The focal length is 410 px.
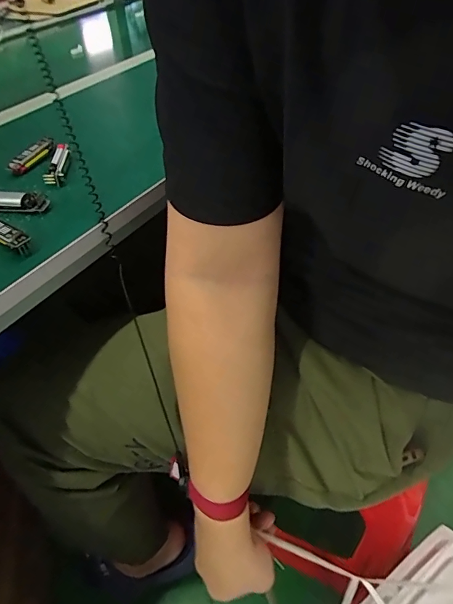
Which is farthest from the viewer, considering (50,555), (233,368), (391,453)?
(50,555)

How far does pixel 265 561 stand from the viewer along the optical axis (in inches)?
16.71

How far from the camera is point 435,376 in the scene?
36.6cm

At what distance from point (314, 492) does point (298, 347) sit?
157 mm

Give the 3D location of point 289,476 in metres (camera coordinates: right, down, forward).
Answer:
(0.064, 0.178, 0.440)

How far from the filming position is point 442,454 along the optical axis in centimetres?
42.5

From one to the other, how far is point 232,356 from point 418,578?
41.9 cm

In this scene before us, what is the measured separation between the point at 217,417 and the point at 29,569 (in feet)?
1.972

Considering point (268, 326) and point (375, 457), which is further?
point (375, 457)

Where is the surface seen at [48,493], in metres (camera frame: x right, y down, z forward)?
(-0.200, 0.214, 0.473)

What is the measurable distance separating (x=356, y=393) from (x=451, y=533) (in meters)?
0.338

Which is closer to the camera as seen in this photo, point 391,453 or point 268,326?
point 268,326

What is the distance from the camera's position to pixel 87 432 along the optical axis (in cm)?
42.5

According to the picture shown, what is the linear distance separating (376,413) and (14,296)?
0.335 m

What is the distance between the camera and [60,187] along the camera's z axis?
43.0 centimetres

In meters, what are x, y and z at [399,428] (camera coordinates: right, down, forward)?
(0.155, 0.113, 0.388)

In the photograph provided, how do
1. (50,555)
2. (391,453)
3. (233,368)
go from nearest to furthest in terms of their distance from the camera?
1. (233,368)
2. (391,453)
3. (50,555)

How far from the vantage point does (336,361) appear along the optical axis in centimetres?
40.2

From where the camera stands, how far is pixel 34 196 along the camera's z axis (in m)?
0.393

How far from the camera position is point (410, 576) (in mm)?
548

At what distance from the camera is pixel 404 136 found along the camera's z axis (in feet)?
0.675

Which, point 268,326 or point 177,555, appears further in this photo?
point 177,555

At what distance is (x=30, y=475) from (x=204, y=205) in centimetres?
36.1
